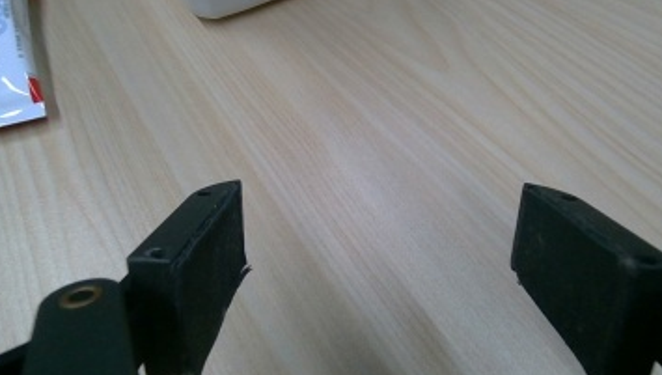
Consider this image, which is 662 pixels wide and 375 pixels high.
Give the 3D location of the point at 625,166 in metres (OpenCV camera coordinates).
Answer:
(0.125, -0.009, 0.167)

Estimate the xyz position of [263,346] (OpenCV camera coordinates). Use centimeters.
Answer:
(-2.2, 5.1, 13.4)

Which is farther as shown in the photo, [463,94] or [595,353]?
[463,94]

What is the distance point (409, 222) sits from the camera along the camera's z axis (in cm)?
15.5

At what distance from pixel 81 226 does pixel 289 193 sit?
7.9 centimetres

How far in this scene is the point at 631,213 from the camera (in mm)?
157

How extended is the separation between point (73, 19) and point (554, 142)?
24.6cm

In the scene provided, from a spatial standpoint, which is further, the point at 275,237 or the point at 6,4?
the point at 6,4

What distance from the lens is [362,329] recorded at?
13.6 centimetres

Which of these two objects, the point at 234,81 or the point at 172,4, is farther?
the point at 172,4

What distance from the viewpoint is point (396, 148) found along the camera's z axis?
0.172 metres

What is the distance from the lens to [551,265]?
8.4 centimetres

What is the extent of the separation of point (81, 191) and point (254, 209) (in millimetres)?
70

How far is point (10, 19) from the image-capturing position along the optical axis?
0.615 ft

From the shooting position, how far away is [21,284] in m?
0.144

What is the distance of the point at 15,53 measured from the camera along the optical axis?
7.14 inches

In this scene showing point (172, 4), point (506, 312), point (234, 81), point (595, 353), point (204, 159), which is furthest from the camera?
point (172, 4)

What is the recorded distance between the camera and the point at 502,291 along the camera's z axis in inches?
5.59

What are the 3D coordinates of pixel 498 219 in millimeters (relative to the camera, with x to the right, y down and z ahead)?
(65, 12, 156)

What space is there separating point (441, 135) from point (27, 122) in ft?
0.595

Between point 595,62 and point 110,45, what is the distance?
243mm

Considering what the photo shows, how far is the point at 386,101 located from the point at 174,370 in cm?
14.4

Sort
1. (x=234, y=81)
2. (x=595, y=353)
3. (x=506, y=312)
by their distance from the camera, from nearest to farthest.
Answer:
(x=595, y=353) < (x=506, y=312) < (x=234, y=81)
